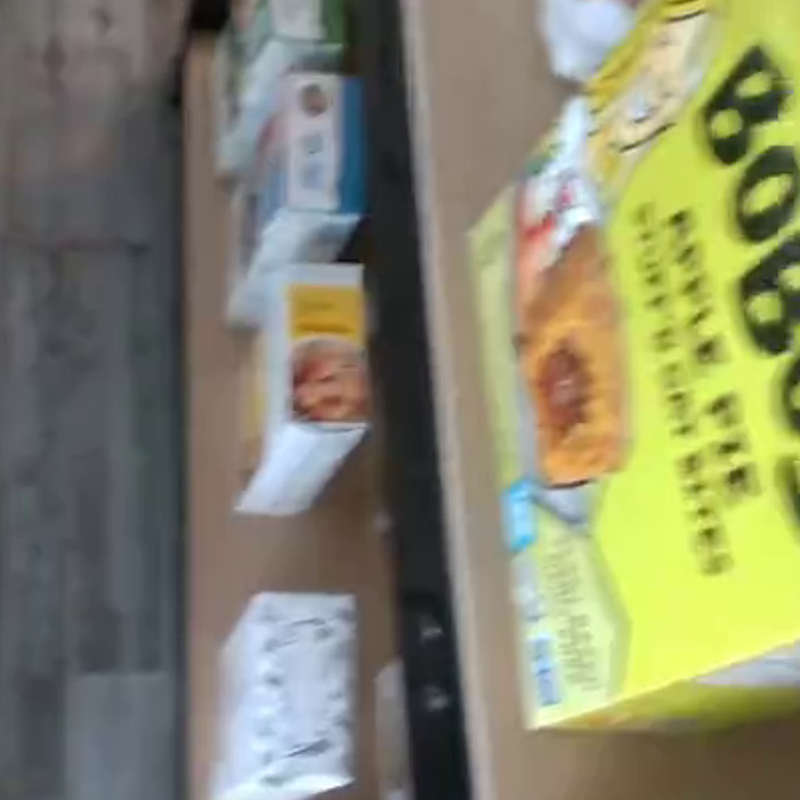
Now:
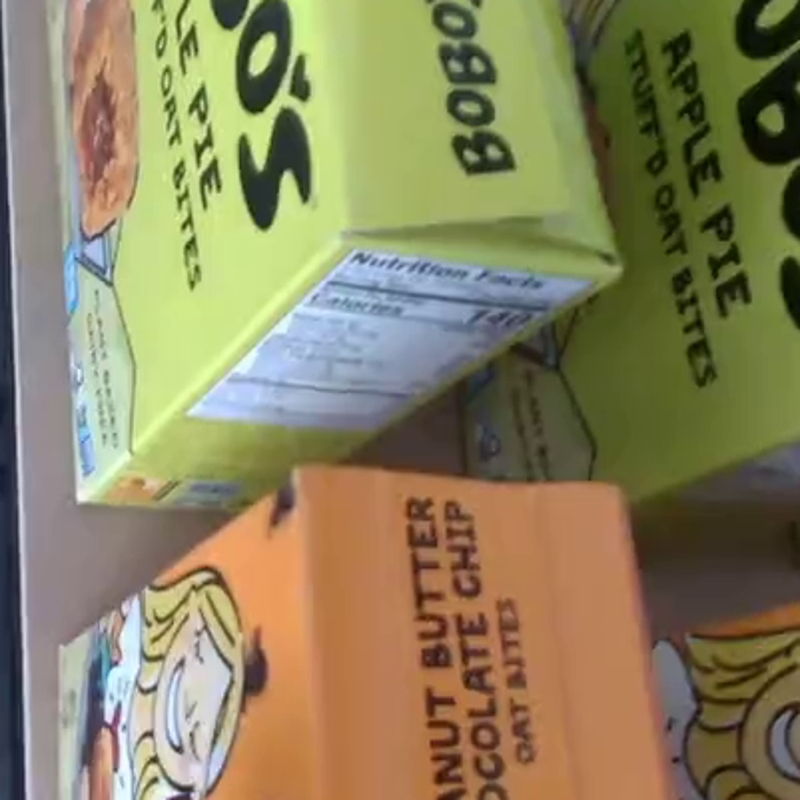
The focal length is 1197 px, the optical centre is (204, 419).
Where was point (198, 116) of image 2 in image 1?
[722, 420]
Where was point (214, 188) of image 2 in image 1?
[749, 491]
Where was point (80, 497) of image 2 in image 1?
[531, 726]
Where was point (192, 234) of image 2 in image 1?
[713, 524]
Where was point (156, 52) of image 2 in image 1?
[656, 346]
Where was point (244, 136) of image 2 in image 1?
[793, 455]
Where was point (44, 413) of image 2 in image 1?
[493, 638]
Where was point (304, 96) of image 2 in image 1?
out of view
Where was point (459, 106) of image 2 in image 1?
out of view
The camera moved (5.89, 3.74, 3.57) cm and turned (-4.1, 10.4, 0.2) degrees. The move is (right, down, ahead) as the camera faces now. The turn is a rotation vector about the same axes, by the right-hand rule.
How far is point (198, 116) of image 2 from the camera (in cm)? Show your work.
Match in image 1: (722, 420)
Lens distortion: small
Corrected for the turn = (722, 420) rotated by (4.1, -10.4, -0.2) degrees = (481, 335)
Shift in x = 481 - 198 = 283 px
Pixels from centre = 481 - 204 = 277 px
Depth = (focal length · move right - pixels from centre · move ahead) / shift = (1197 · 5.89 - 277 · 3.57) / 283 = (7050.33 - 988.89) / 283 = 6061.44 / 283 = 21.4 cm
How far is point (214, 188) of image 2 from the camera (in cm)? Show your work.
Match in image 1: (749, 491)
Lens distortion: small
Corrected for the turn = (749, 491) rotated by (4.1, -10.4, -0.2) degrees = (504, 402)
Shift in x = 504 - 214 = 290 px
Pixels from centre = 504 - 204 = 300 px
Depth = (focal length · move right - pixels from centre · move ahead) / shift = (1197 · 5.89 - 300 · 3.57) / 290 = (7050.33 - 1071) / 290 = 5979.33 / 290 = 20.6 cm
